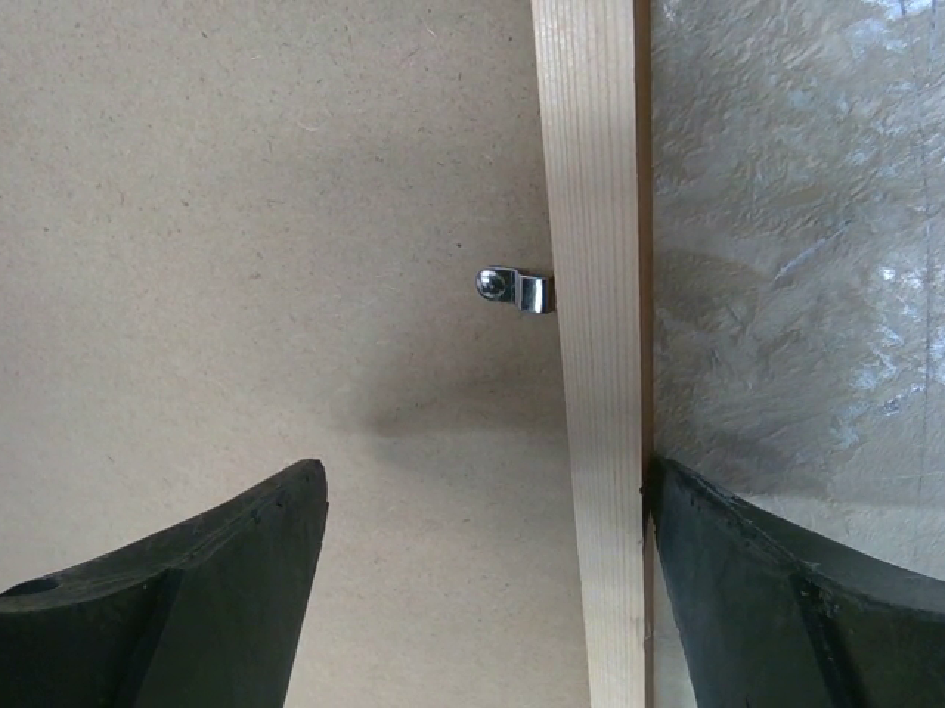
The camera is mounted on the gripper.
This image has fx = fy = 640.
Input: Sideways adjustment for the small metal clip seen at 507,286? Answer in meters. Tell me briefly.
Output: 0.005 m to the right, more or less.
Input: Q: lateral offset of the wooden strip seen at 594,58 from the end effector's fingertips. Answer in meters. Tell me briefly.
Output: Roughly 0.018 m to the right for the wooden strip seen at 594,58.
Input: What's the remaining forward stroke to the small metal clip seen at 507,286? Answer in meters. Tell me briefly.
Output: 0.022 m more.
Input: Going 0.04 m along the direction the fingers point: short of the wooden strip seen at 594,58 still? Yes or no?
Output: no
